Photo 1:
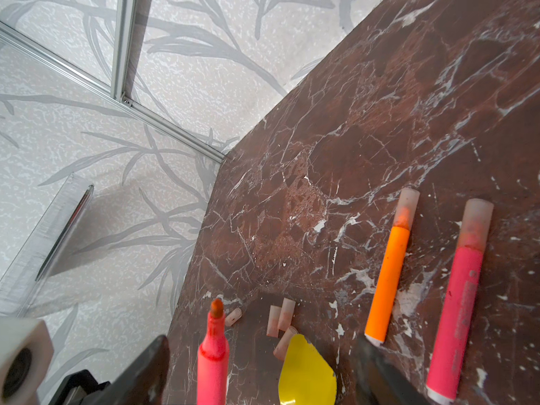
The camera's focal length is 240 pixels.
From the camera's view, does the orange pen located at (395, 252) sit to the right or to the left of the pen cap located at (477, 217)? Left
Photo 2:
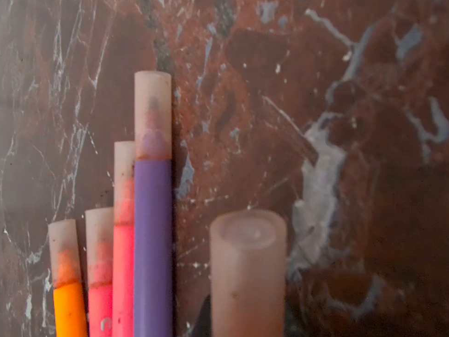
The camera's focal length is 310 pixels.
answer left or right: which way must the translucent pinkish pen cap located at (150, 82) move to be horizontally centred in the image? Right
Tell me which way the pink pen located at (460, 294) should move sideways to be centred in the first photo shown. Left
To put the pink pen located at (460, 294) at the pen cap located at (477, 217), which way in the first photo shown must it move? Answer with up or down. Up
